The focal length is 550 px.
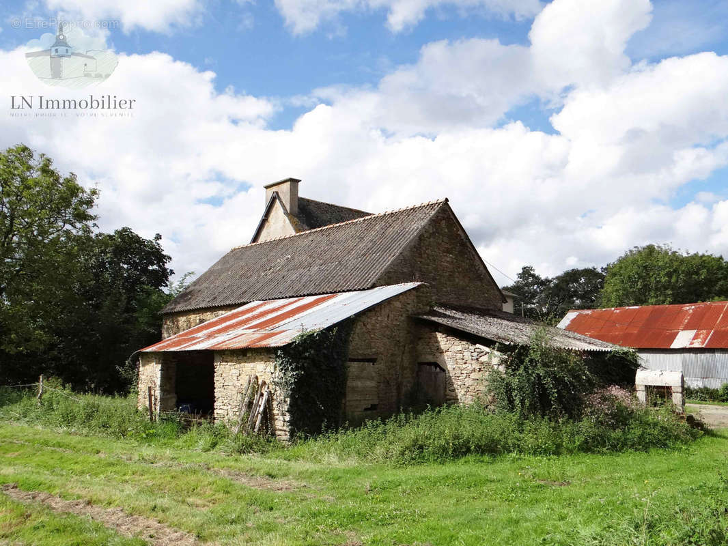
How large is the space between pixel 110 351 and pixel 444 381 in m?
17.8

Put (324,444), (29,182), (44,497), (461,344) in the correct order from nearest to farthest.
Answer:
(44,497)
(324,444)
(461,344)
(29,182)

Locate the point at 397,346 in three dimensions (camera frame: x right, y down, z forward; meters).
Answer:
(0.91, 2.02, 15.10)

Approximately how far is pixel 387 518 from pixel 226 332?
10360mm

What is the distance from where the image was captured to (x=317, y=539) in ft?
20.6

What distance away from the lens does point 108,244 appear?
28.1 metres

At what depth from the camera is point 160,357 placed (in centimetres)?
1648

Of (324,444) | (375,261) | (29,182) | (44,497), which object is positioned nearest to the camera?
(44,497)

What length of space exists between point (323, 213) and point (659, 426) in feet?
73.1

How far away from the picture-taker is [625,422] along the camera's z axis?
493 inches

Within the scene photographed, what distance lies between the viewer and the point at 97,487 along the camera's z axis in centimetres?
850

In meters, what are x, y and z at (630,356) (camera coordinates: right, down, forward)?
(8.06, 2.53, 16.58)

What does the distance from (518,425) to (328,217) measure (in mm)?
21503

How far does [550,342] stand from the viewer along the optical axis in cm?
1478

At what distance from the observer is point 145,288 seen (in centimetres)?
3067

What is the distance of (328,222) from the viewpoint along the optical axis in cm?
3120

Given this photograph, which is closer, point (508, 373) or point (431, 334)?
point (508, 373)

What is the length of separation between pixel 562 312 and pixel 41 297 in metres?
50.6

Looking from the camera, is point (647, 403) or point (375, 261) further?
point (375, 261)

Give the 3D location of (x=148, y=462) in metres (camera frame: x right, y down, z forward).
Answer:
(-4.19, 3.68, 10.66)

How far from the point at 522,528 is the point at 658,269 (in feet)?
150

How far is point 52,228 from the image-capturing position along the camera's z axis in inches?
1029

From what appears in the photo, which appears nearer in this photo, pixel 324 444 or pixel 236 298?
pixel 324 444
